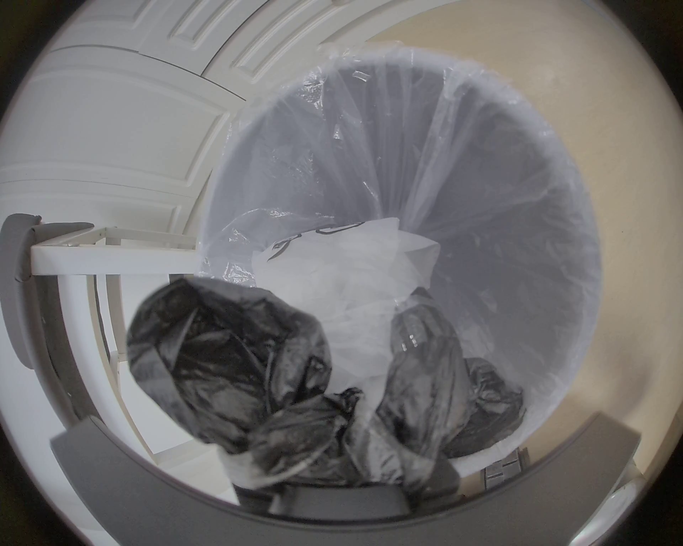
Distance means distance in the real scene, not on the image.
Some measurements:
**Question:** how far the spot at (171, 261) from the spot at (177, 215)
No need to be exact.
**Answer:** Approximately 26 in

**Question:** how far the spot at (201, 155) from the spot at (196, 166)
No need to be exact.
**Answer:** Approximately 2 in

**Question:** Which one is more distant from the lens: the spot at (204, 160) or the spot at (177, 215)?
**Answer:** The spot at (177, 215)

